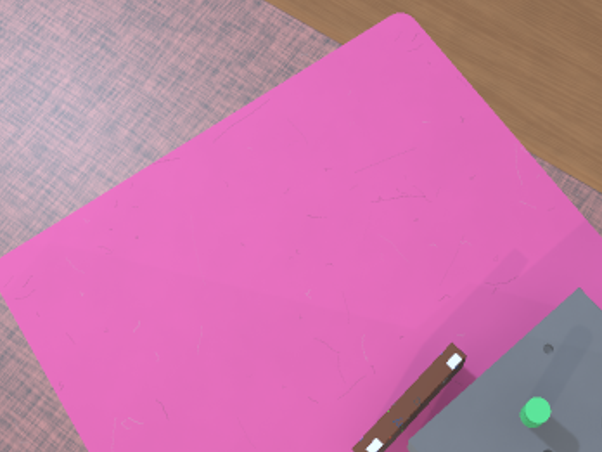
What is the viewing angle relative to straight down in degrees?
20 degrees.
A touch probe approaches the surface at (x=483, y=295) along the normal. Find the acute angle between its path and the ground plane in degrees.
90 degrees.
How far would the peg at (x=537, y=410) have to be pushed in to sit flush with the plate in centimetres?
2.7 cm.
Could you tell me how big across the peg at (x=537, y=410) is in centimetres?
1.7 cm.
